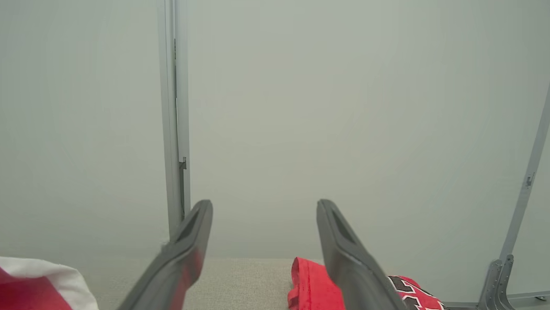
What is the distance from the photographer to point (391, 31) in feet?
2.306

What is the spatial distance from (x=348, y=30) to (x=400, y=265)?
708 millimetres

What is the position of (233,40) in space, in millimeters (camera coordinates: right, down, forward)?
(-105, -289, 683)

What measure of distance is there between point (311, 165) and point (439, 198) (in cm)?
39.8

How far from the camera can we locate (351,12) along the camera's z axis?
2.264ft

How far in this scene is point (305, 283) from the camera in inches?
12.56

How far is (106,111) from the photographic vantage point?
68.0 centimetres

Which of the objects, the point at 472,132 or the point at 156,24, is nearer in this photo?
the point at 156,24

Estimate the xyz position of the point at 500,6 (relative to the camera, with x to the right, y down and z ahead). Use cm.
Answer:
(57.6, -37.8, 70.0)

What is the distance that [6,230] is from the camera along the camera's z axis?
2.254 ft

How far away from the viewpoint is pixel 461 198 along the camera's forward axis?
2.559 ft

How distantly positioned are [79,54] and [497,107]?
3.703 feet

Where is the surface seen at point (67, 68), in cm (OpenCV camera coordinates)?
(-54.0, -22.5, 65.3)

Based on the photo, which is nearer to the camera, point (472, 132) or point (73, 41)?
point (73, 41)

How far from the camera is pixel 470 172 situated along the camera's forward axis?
77.0cm

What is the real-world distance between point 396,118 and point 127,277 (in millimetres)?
732

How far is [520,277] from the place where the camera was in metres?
0.823

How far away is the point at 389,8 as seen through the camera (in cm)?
69.2

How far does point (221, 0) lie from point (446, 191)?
32.01 inches

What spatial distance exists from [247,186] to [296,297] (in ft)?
1.481
